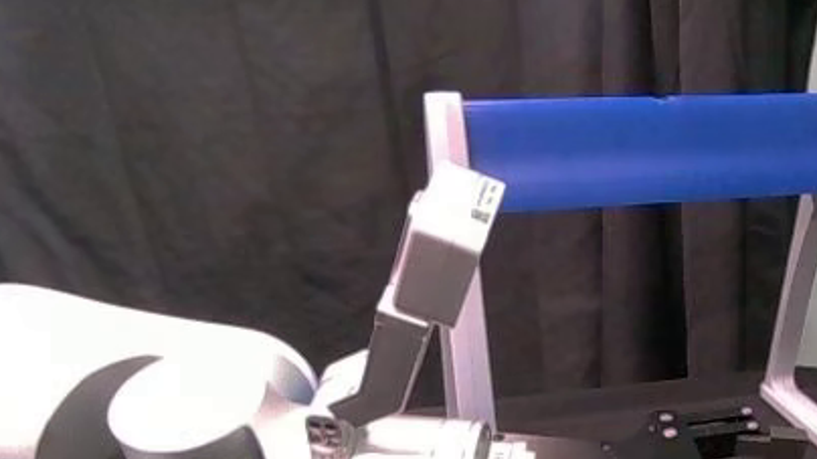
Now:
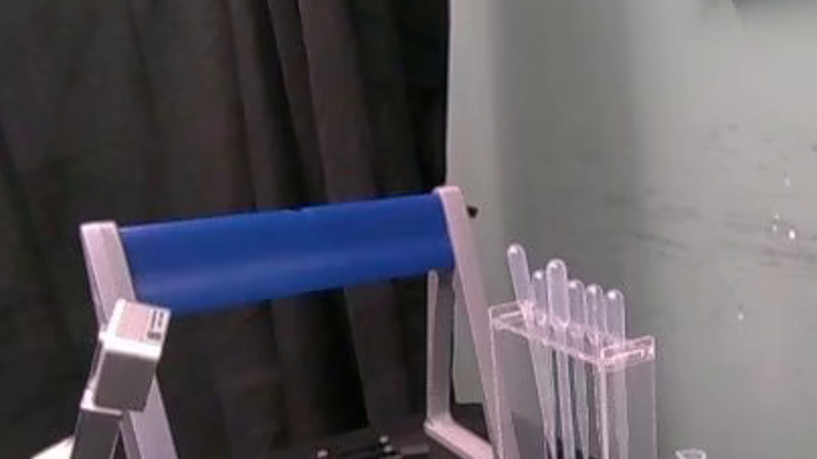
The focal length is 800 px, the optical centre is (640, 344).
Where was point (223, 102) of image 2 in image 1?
[583, 0]
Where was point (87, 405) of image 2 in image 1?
[386, 307]
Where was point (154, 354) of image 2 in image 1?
[476, 246]
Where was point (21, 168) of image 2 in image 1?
[394, 67]
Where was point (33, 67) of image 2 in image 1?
out of view
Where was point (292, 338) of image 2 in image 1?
[619, 265]
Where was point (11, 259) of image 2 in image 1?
[376, 158]
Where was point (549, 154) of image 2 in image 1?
out of view
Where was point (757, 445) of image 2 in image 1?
out of view
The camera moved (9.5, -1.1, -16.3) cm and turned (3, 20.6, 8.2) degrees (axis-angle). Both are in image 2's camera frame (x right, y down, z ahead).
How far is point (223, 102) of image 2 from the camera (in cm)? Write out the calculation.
In image 1: (583, 0)
Lens distortion: small
Without the rotation = (583, 0) rotated by (-3, -20.6, -8.2) degrees = (226, 49)
Shift in y = 49 − 102 = -53 px
Pixels from centre = 49 − 344 = -295 px
Depth = (focal length × move down − pixels from centre × move ahead) / shift = (800 × (-1.1) − (-295) × (-16.3)) / (-53) = (-880 − 4808.5) / (-53) = -5688.5 / (-53) = 107.3 cm
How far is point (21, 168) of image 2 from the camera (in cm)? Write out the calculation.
In image 1: (394, 67)
Lens distortion: too large to triangulate
Depth ≈ 107.5 cm
